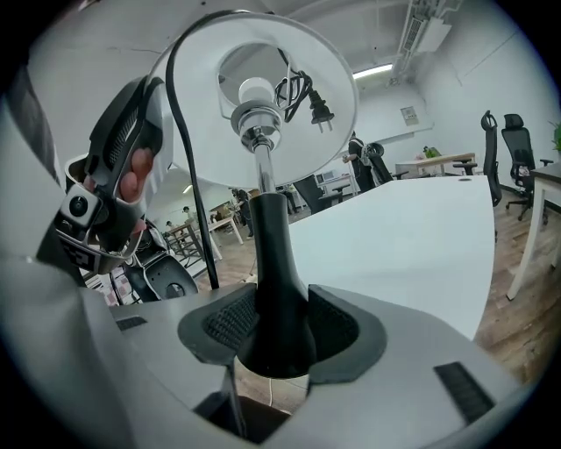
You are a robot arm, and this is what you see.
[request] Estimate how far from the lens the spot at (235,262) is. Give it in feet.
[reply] 7.7 ft
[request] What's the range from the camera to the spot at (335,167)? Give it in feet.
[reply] 12.9 ft
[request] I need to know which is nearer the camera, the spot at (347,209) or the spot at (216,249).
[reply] The spot at (347,209)
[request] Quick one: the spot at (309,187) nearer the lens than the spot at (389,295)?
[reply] No
